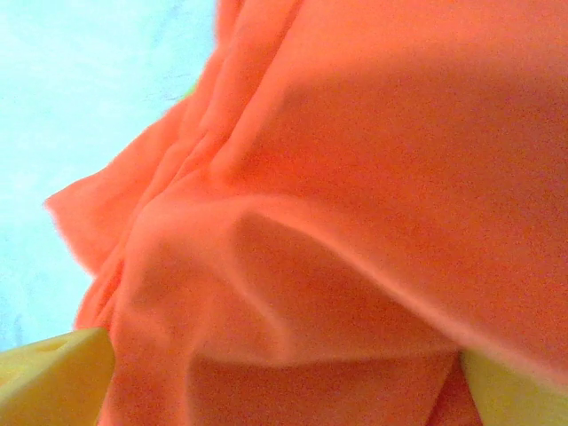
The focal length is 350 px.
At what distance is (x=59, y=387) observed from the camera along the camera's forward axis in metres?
0.074

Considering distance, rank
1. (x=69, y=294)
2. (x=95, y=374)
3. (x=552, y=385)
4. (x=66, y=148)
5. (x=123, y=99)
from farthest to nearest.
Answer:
(x=69, y=294) → (x=66, y=148) → (x=123, y=99) → (x=95, y=374) → (x=552, y=385)

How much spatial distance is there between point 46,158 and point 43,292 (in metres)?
0.149

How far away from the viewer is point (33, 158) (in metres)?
0.320

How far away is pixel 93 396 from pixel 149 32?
0.214m

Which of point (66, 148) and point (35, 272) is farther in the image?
point (35, 272)

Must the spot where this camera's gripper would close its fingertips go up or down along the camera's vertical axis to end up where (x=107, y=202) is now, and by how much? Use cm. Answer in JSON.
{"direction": "up", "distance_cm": 4.0}

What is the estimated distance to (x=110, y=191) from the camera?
163mm

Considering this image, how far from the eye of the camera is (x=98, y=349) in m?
0.088

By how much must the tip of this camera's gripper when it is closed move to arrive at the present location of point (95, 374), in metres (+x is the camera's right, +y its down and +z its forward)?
(-0.048, 0.005, -0.006)

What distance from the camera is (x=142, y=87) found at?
234mm

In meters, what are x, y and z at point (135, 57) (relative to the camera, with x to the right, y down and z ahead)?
(-0.097, -0.105, 0.231)

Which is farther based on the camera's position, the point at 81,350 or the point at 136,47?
the point at 136,47

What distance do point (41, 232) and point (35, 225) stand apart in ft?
0.037

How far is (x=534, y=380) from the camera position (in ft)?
0.221

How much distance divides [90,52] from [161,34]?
0.074 m

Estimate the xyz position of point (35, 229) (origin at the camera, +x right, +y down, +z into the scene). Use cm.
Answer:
(-24.3, 1.5, 34.5)

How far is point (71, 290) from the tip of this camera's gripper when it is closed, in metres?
0.318

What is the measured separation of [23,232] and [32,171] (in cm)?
7.5

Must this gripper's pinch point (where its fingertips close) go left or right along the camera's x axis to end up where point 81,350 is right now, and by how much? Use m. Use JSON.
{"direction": "left", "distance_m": 0.048}

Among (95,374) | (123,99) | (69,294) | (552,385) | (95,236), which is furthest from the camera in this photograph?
(69,294)

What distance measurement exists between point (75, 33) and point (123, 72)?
58 millimetres

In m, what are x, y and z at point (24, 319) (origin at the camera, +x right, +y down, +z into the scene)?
(-0.296, 0.122, 0.400)

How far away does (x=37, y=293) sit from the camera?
37.1 centimetres

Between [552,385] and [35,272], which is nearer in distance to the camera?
[552,385]

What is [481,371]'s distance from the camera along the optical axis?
84mm

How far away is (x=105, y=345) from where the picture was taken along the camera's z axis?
9.1cm
